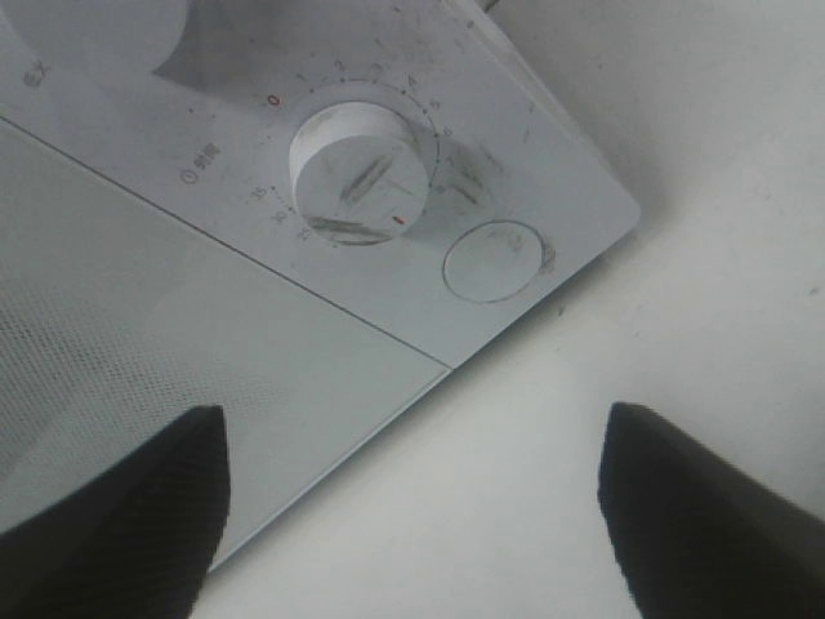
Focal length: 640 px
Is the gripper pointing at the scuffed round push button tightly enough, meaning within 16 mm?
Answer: No.
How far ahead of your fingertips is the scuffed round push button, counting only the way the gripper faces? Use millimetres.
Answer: 103 mm.
